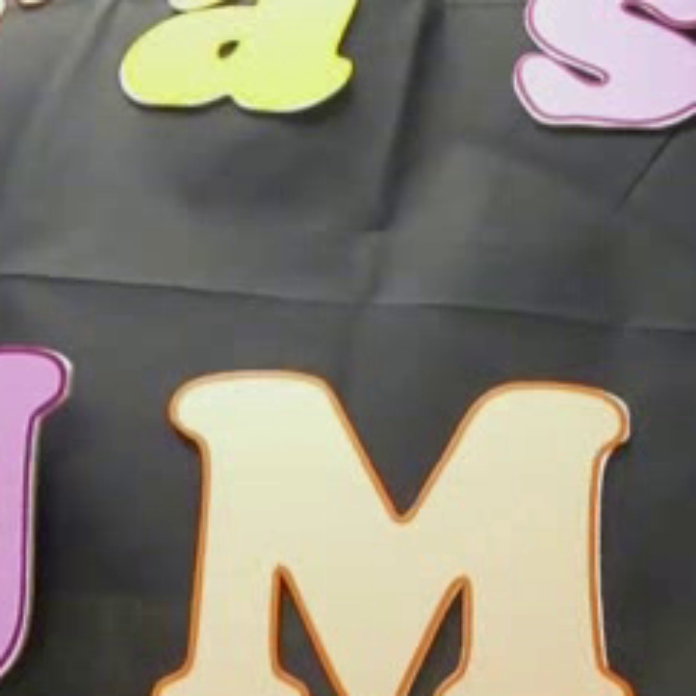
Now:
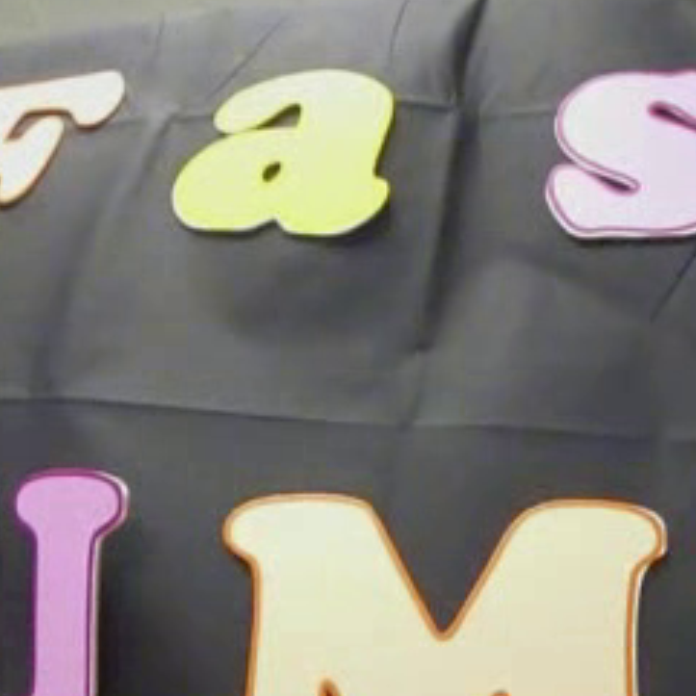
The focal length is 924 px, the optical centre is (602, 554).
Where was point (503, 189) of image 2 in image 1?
[469, 75]
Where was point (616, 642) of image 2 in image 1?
[579, 528]
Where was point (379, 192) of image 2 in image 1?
[342, 70]
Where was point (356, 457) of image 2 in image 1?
[311, 334]
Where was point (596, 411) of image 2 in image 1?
[560, 295]
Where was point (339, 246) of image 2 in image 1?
[297, 123]
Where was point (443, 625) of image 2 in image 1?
[402, 508]
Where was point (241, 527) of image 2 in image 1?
[188, 404]
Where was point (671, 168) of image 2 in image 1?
[642, 63]
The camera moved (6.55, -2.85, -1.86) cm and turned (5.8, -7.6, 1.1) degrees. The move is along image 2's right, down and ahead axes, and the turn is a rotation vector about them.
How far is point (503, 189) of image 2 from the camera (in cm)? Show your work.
Match in image 1: (469, 75)
Lens distortion: too large to triangulate
Depth by eye ≈ 82.0 cm
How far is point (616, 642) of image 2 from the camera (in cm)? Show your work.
Match in image 1: (579, 528)
Lens distortion: too large to triangulate
Depth by eye ≈ 72.1 cm
